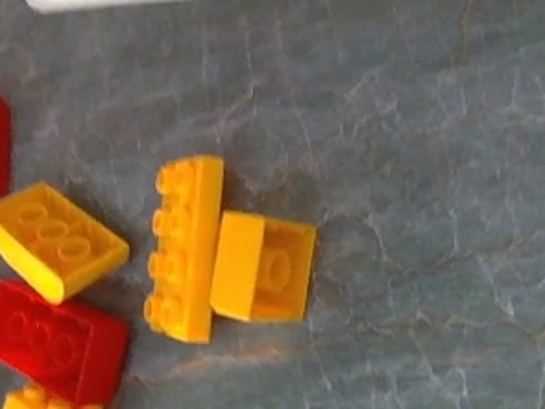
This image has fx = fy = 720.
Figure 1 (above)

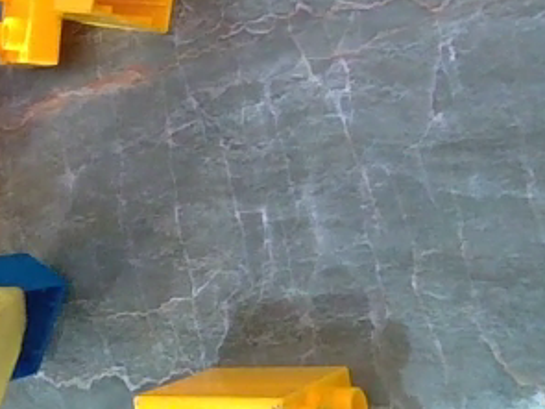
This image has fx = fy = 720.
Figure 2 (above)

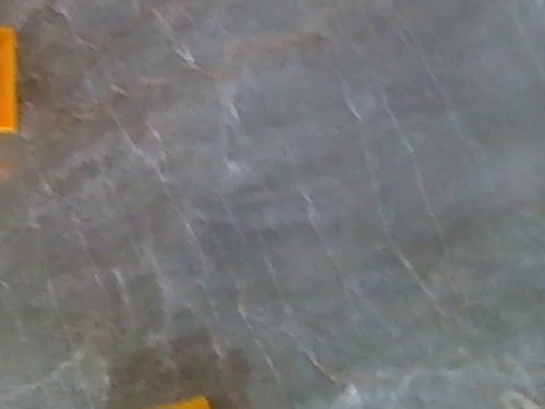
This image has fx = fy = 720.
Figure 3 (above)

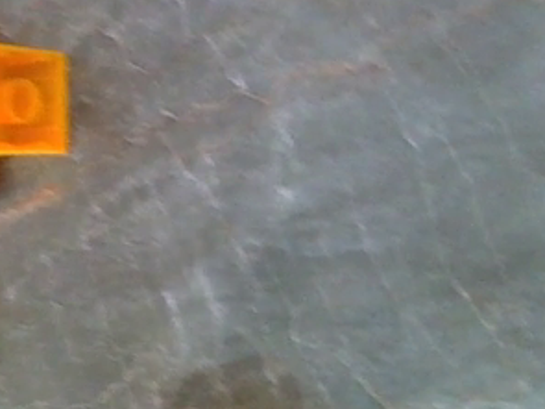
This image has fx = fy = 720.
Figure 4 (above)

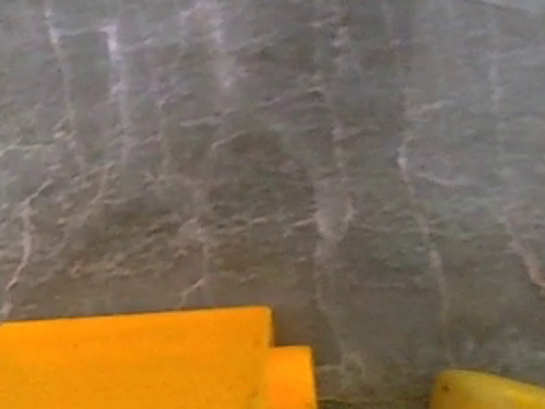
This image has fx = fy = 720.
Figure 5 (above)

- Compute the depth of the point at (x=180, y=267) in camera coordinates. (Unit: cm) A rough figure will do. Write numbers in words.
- Ten centimetres
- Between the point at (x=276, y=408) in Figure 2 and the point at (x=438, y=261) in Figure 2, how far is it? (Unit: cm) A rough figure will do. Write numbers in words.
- Five centimetres
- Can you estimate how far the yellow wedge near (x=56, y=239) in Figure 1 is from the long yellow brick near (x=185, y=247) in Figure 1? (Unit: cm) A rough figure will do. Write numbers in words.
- Six centimetres
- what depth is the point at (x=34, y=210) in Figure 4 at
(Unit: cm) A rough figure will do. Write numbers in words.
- Twenty-three centimetres
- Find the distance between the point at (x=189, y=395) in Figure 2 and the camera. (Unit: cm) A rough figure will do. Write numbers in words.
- Sixteen centimetres
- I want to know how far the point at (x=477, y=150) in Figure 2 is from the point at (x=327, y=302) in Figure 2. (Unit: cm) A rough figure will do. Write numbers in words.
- Five centimetres
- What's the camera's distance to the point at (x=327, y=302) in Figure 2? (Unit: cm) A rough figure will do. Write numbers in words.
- Seventeen centimetres
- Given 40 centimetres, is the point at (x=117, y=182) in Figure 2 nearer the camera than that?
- Yes
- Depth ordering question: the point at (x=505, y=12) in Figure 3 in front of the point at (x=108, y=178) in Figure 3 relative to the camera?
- Yes
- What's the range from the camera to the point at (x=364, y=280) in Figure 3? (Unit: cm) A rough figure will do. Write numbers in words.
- Seventeen centimetres
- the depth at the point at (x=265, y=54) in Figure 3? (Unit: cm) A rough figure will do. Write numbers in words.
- Seventeen centimetres
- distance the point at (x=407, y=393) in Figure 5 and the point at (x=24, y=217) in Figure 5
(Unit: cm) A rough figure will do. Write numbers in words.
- Six centimetres
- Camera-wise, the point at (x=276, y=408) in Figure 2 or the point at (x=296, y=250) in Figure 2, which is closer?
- The point at (x=276, y=408) in Figure 2
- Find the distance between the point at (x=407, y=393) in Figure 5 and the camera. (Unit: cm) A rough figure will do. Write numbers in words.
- Ten centimetres
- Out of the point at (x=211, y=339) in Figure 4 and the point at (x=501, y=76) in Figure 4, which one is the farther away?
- The point at (x=211, y=339) in Figure 4
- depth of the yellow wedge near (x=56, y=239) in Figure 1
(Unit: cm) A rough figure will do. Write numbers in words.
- Twenty-nine centimetres
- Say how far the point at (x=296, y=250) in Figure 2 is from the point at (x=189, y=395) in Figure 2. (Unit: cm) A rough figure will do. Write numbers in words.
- Four centimetres
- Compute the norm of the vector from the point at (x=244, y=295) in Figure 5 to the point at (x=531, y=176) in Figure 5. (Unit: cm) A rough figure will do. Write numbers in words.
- Four centimetres
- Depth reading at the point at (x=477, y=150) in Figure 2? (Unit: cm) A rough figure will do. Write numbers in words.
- Sixteen centimetres
